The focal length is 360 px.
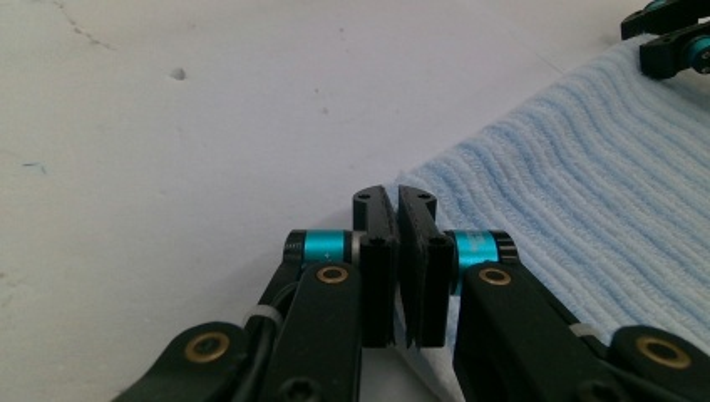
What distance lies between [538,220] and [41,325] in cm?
15.4

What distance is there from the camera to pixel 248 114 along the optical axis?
0.140 meters

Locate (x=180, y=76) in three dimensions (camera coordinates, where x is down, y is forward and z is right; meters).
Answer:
(-0.050, 0.144, -0.070)

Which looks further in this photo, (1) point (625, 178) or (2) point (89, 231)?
(1) point (625, 178)

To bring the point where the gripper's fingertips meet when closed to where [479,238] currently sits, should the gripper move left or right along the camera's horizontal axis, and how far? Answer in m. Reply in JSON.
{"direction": "right", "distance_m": 0.019}

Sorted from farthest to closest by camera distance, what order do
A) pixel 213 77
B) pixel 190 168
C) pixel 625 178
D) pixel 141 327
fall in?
pixel 625 178 > pixel 213 77 > pixel 190 168 > pixel 141 327

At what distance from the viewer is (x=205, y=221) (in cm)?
11.1

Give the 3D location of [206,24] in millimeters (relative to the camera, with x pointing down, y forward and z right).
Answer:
(-81, 166, -68)

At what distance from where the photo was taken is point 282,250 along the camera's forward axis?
112mm

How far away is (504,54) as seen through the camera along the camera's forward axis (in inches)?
8.38

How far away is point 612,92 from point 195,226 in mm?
223

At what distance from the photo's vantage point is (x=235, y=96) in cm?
14.4

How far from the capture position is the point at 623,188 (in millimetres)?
167

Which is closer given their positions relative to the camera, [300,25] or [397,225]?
[397,225]

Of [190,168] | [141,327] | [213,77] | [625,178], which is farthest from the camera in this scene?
[625,178]

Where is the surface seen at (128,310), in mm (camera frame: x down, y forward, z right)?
(28, 93, -58)

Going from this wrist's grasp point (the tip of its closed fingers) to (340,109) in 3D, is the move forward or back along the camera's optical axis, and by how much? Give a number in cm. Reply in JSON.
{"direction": "forward", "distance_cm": 4.0}

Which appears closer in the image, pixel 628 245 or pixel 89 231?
pixel 89 231

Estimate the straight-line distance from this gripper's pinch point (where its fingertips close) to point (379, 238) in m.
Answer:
0.033

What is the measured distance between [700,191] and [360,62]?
17.5 cm

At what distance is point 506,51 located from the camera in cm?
21.6

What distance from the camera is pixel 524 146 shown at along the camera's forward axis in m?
0.161

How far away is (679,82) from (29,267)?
320 mm

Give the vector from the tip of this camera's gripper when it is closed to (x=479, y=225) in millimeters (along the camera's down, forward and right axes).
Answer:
(1, 11, 33)

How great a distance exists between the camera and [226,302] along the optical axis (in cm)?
10.0

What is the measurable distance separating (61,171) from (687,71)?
1.083 feet

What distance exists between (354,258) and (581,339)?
0.045 m
